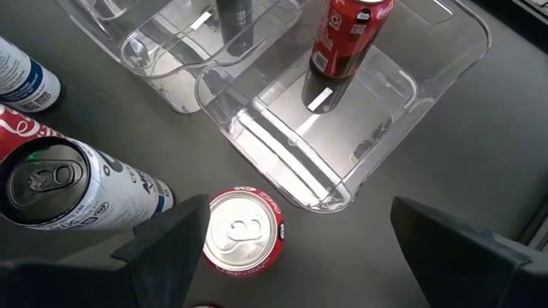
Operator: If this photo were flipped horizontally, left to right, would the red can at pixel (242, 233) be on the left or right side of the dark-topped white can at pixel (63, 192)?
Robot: left
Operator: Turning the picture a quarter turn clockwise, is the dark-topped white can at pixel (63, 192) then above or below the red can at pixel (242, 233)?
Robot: above
